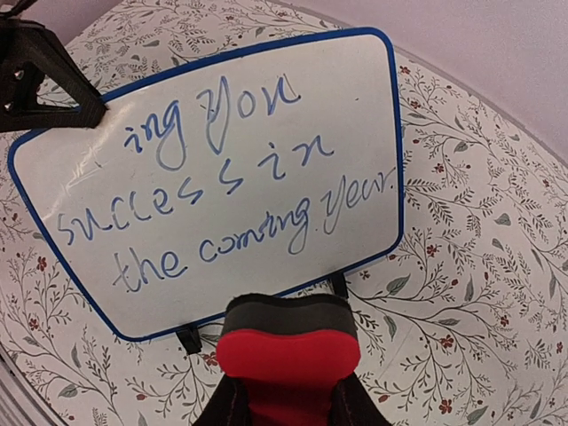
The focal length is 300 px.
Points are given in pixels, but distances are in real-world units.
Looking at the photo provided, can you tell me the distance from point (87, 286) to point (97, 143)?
0.402ft

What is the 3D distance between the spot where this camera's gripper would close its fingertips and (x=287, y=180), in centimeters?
15.2

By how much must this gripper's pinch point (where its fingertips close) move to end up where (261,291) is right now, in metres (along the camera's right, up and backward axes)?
(-0.023, -0.020, -0.172)

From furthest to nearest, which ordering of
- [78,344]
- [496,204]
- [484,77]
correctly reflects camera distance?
[484,77] > [496,204] > [78,344]

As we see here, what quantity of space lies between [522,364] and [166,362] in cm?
41.9

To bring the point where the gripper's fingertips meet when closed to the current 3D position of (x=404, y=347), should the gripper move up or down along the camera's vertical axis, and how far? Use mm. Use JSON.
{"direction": "down", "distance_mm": 89}

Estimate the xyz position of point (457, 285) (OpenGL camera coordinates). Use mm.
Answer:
(197, -85, -302)

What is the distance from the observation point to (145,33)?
1.449 feet

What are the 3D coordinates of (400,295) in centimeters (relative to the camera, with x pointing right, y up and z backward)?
(12.2, -9.0, -29.7)

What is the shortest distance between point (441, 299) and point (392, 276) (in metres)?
0.066

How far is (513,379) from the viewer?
0.847ft

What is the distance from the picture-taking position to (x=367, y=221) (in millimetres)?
265

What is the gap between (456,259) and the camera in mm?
313

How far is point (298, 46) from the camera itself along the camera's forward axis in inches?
7.18

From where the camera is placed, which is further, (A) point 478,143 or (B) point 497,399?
(A) point 478,143

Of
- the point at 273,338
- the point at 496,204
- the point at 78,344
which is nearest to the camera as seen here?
the point at 273,338

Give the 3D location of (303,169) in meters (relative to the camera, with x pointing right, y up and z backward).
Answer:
(0.013, 0.031, -0.225)

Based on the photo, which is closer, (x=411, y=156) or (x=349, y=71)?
(x=349, y=71)

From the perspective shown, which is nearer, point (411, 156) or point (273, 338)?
point (273, 338)

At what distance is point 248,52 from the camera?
0.576 feet

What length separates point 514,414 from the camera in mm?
240

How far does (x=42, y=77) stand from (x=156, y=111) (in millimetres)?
90

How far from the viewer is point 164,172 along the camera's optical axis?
0.642 ft

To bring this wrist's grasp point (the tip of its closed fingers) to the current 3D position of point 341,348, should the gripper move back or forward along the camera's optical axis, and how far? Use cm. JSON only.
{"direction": "back", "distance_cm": 2.4}

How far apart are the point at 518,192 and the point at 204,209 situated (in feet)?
1.390

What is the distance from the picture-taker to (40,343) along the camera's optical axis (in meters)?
0.253

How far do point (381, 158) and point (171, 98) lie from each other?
0.550 ft
